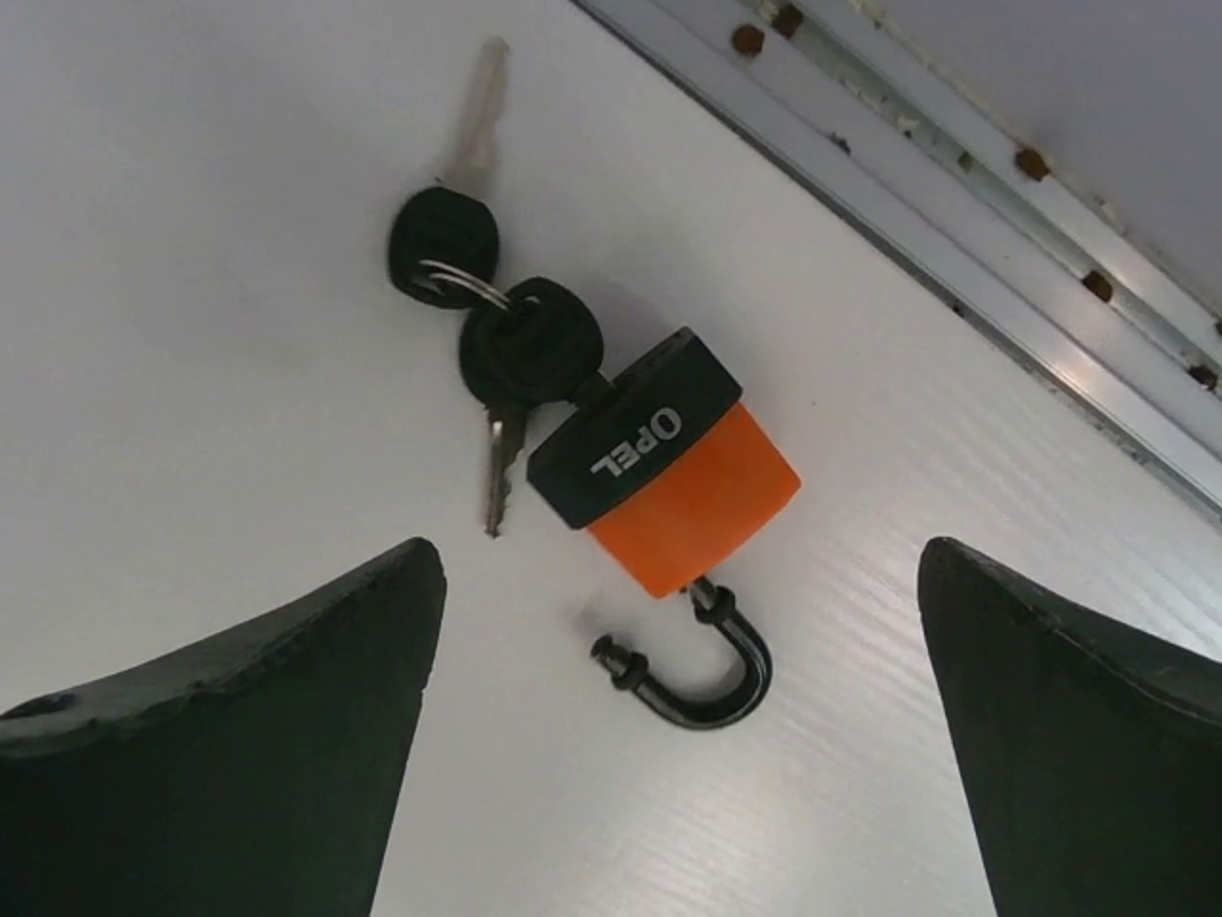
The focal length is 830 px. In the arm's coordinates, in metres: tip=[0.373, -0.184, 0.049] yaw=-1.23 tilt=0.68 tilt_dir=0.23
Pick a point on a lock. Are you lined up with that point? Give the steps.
Lock: at (659, 472)
Spot straight below the gripper: (666, 515)
Gap right in the image ≈ -0.001 m
Gap up in the image ≈ 0.011 m
Image right, in the arm's axes = (cos(yaw), sin(yaw)) = (cos(-1.23), sin(-1.23)) = (0.334, -0.942)
Image up, in the arm's axes = (-sin(yaw), cos(yaw)) = (0.942, 0.334)
Move = gap right × image right + gap up × image up = -0.001 × (0.334, -0.942) + 0.011 × (0.942, 0.334) = (0.010, 0.005) m
Target = tip + move = (0.373, -0.184) + (0.010, 0.005) = (0.383, -0.179) m
Length of the move = √(0.010² + 0.005²) = 0.011 m
Lined up (within 0.02 m)? 0.011 < 0.02, so yes
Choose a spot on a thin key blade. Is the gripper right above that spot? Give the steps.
Thin key blade: at (468, 172)
Spot straight below the gripper: (666, 515)
Gap right in the image ≈ -0.040 m
Gap up in the image ≈ 0.073 m
Image right, in the arm's axes = (cos(yaw), sin(yaw)) = (cos(-1.23), sin(-1.23)) = (0.334, -0.942)
Image up, in the arm's axes = (-sin(yaw), cos(yaw)) = (0.942, 0.334)
Move = gap right × image right + gap up × image up = -0.040 × (0.334, -0.942) + 0.073 × (0.942, 0.334) = (0.055, 0.062) m
Target = tip + move = (0.373, -0.184) + (0.055, 0.062) = (0.428, -0.122) m
Length of the move = √(0.055² + 0.062²) = 0.083 m
Lined up (within 0.02 m)? 0.083 ≥ 0.02, so no
